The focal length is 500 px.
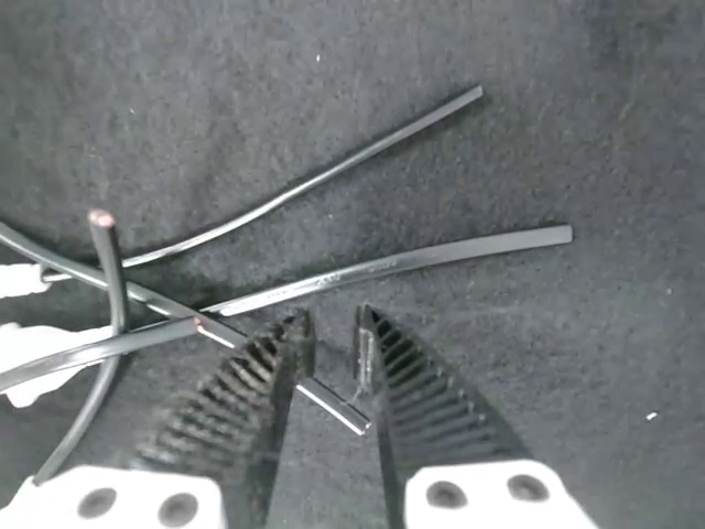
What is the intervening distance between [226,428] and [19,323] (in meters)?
0.105

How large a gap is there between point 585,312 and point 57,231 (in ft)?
0.488

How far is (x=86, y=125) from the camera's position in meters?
0.133

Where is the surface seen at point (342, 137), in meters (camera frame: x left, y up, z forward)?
(0.001, 0.031, 0.127)

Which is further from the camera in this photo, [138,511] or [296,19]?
[296,19]

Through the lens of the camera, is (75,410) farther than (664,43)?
Yes

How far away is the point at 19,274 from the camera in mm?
148

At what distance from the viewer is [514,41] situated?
0.382 feet

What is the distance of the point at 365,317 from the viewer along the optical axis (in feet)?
0.411

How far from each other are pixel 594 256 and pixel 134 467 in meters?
0.115

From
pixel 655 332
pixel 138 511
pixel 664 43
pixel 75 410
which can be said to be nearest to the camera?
pixel 138 511

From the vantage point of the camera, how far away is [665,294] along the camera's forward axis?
13.1 cm

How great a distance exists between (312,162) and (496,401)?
8.7cm

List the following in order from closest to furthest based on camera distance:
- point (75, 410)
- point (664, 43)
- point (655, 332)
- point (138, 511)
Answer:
1. point (138, 511)
2. point (664, 43)
3. point (655, 332)
4. point (75, 410)

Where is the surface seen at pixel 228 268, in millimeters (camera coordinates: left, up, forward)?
(33, -3, 142)

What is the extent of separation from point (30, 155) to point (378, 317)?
0.105m

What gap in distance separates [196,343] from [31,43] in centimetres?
9.1

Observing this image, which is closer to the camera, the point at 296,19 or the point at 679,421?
the point at 296,19

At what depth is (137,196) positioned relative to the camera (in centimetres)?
13.8

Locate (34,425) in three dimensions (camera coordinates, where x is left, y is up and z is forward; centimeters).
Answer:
(10.4, -5.7, 16.8)

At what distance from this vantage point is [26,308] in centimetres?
15.3

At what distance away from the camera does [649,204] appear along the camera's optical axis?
12.4 cm

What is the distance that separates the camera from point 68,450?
0.548ft
